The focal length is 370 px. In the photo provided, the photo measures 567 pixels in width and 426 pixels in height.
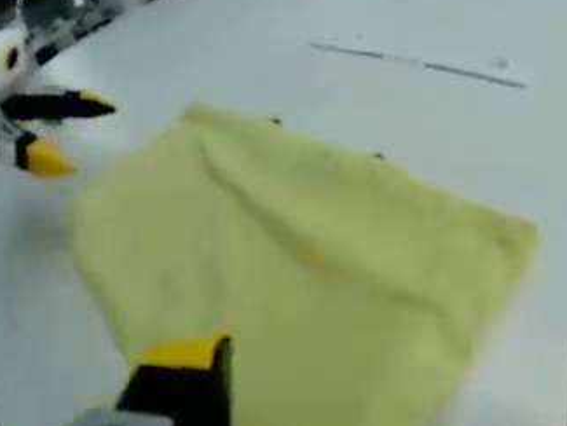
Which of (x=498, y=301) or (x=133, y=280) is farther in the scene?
(x=133, y=280)

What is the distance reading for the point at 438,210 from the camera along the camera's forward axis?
0.21 m

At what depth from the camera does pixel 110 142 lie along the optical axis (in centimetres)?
41.4

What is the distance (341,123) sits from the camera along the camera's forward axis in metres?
0.32

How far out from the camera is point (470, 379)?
138mm

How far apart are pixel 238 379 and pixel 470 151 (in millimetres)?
224

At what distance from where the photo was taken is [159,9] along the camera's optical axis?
118.2 centimetres

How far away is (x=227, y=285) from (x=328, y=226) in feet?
0.23

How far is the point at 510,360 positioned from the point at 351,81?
12.52 inches

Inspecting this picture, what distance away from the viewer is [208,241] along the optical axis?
0.24 metres

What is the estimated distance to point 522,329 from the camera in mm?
146

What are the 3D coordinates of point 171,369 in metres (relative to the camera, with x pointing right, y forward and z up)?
(-0.033, 0.090, -0.041)

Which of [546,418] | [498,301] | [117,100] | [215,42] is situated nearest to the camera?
[546,418]

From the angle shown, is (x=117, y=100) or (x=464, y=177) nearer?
(x=464, y=177)

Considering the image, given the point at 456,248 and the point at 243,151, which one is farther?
the point at 243,151

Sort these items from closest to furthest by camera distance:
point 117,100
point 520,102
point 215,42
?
point 520,102, point 117,100, point 215,42

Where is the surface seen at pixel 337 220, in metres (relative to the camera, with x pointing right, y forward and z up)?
(0.032, 0.216, -0.005)

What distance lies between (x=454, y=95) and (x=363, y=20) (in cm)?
28.5

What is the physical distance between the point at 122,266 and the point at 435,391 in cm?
21.8

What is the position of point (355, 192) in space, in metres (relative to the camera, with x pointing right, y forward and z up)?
(0.046, 0.232, 0.013)

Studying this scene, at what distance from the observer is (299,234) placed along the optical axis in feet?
0.71

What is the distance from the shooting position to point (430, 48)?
38.8cm

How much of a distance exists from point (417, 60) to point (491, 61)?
0.280 feet
